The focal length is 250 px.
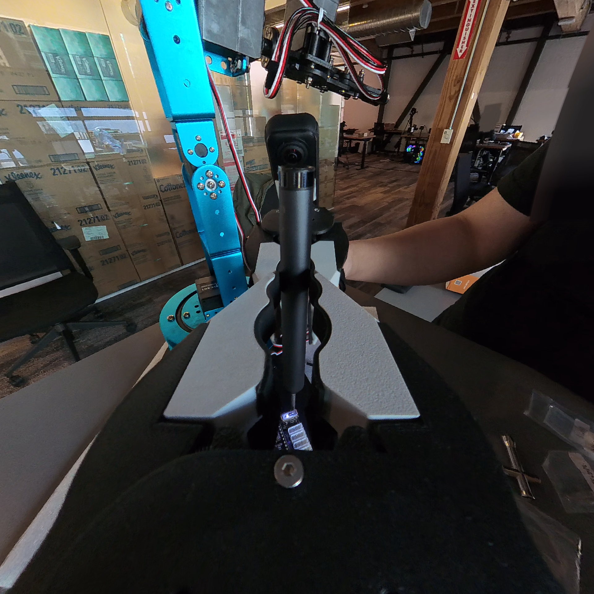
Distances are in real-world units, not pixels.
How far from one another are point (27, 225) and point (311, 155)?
213.3cm

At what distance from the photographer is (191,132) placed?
158 mm

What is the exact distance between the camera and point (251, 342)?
0.086 meters

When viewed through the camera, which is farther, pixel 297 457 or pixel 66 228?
pixel 66 228

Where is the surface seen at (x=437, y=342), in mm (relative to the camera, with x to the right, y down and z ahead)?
(184, 59, 326)

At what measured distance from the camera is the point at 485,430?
23.5 centimetres

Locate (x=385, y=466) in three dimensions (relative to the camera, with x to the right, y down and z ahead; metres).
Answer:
(0.018, 0.034, 0.051)

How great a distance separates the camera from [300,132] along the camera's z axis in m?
0.199

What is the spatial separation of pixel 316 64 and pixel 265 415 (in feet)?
0.930

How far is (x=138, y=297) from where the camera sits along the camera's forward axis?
218.7 cm

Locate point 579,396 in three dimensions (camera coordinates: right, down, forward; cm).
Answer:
(29.8, 10.5, 26.3)

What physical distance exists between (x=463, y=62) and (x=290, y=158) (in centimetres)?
329.0

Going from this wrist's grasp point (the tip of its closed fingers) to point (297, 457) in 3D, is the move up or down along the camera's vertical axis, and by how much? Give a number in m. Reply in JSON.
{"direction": "down", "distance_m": 0.048}

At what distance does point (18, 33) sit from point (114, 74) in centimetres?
44.1

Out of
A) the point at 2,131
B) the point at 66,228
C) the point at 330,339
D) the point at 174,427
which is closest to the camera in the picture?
the point at 174,427

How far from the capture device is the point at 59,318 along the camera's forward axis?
1.333 meters

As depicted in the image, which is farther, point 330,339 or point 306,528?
point 330,339

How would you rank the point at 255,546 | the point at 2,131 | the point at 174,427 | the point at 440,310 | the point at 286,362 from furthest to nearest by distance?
the point at 2,131
the point at 440,310
the point at 286,362
the point at 174,427
the point at 255,546

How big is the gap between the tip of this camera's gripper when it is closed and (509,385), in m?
0.286

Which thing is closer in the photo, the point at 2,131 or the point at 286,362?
the point at 286,362

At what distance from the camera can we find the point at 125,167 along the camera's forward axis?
1.928 meters

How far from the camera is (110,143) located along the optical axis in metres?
1.805

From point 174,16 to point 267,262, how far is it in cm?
14.6

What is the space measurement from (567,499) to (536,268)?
0.229m

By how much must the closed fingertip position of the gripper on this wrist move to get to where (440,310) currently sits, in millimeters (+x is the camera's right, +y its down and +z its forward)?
(524, 62, 757)

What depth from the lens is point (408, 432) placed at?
6.0cm

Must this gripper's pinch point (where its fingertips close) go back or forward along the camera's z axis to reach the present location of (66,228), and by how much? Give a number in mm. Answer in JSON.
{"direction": "forward", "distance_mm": 1660}
